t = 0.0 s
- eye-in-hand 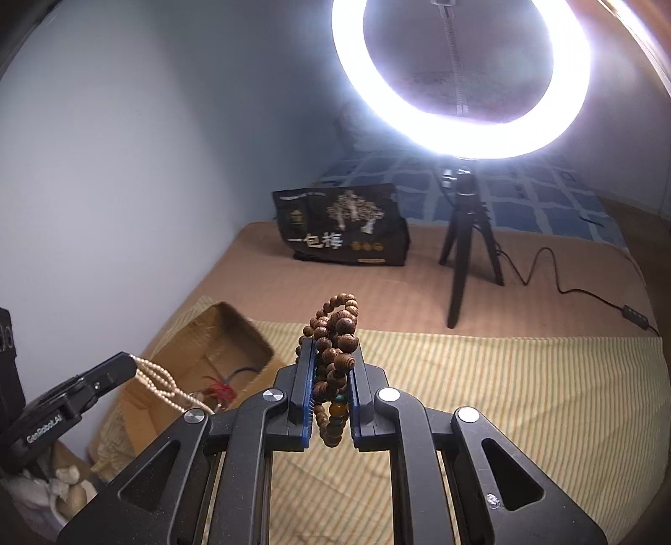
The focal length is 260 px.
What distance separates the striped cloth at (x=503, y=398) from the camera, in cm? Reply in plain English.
22 centimetres from the camera.

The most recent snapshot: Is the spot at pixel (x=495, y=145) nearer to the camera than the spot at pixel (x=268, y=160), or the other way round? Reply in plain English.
The spot at pixel (x=495, y=145) is nearer the lens.

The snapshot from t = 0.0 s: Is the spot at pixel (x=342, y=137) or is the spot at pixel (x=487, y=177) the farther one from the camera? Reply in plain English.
I'd go with the spot at pixel (x=342, y=137).

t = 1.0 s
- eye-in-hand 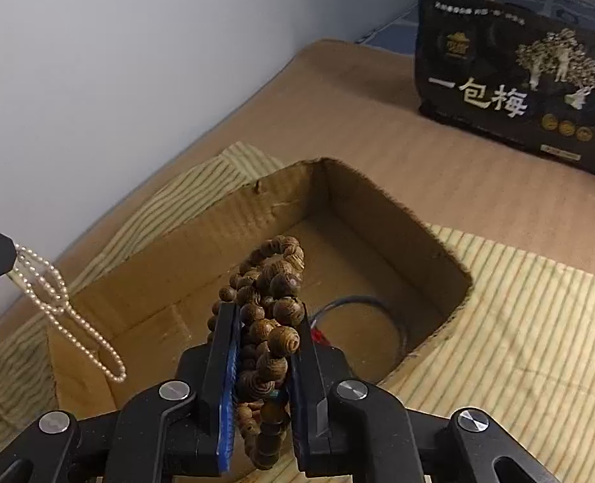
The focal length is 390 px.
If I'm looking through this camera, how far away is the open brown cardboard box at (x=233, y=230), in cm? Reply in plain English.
Maybe 31 centimetres.

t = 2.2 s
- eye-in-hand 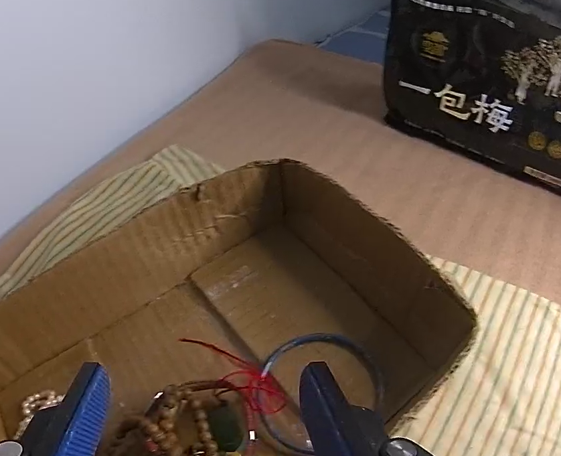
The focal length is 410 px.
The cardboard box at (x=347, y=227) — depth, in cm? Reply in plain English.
The depth is 24 centimetres.

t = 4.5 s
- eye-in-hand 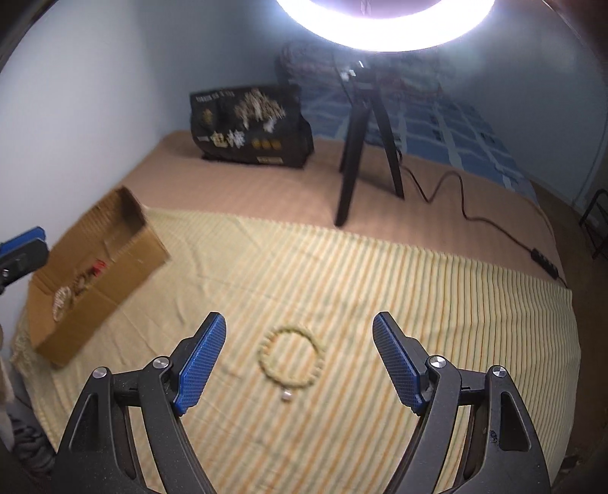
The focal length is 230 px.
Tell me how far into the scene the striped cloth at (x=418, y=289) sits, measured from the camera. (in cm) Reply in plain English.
I'd estimate 22 centimetres.

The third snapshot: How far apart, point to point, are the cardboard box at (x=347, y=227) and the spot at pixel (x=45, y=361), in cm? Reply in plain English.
Looks like 21 centimetres.

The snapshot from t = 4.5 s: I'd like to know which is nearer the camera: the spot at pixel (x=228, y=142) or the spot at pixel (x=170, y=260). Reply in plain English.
The closer one is the spot at pixel (x=170, y=260).

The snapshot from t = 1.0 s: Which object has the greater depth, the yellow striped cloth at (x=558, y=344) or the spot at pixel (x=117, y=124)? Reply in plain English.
The spot at pixel (x=117, y=124) is the farther one.

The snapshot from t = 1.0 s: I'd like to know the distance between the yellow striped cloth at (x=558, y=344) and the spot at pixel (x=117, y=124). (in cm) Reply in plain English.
I get 46 centimetres.

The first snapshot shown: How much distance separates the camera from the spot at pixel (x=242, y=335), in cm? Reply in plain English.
Somewhere near 39 centimetres.

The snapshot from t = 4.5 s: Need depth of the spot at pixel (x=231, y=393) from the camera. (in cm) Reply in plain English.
Looks like 17 centimetres.

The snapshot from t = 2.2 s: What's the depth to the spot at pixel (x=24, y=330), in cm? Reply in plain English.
Looks like 20 centimetres.

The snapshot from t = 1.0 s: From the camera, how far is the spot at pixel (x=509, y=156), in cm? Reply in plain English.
Looks like 36 centimetres.

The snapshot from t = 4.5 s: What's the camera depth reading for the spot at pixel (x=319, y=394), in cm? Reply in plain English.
The camera is 17 centimetres from the spot at pixel (x=319, y=394).

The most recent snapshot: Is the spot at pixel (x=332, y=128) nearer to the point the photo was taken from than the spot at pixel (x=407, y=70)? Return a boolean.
True

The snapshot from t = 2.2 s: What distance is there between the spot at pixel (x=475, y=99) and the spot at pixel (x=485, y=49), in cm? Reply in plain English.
It's about 5 centimetres.

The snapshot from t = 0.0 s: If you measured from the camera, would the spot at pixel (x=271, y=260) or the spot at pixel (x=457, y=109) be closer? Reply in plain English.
That would be the spot at pixel (x=457, y=109).

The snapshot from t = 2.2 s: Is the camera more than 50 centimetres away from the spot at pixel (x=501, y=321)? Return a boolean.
False

